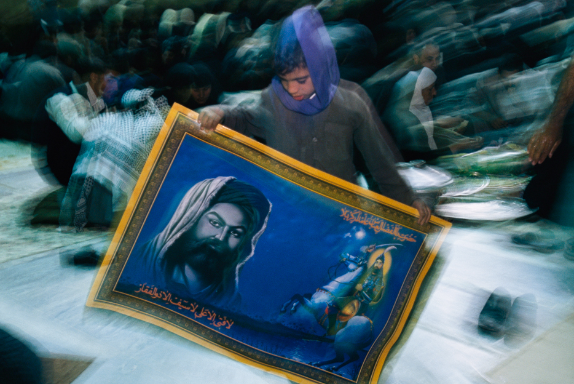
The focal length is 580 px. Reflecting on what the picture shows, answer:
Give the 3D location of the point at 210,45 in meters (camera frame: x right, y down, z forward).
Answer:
(-0.47, -0.90, 3.60)

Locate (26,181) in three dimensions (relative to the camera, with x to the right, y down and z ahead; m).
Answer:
(-2.18, -0.08, 5.01)

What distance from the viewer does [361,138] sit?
1.85 metres

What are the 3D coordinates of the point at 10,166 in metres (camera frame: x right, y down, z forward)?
(-2.50, -0.23, 5.40)

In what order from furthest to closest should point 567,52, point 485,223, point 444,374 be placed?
point 485,223 > point 567,52 > point 444,374

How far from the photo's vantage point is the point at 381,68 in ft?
10.3

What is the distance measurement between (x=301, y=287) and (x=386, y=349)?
355mm

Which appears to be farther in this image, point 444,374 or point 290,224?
point 444,374

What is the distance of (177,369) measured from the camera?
2.29 metres

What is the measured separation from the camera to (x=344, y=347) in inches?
74.5

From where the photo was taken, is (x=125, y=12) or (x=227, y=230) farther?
(x=125, y=12)

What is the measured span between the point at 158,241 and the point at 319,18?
88 centimetres

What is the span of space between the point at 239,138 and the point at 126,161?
5.72 feet

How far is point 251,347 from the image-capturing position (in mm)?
1880

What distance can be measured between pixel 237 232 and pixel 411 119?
1.55 metres

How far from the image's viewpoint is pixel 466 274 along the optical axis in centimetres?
303

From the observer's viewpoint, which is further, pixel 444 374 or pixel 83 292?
pixel 83 292

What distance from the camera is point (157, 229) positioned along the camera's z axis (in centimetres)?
183

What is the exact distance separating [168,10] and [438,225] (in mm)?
2581

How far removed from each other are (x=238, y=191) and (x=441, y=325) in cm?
128

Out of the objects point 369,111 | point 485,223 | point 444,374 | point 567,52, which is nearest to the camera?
point 369,111

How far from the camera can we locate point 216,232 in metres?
1.86

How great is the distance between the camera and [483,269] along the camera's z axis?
305cm
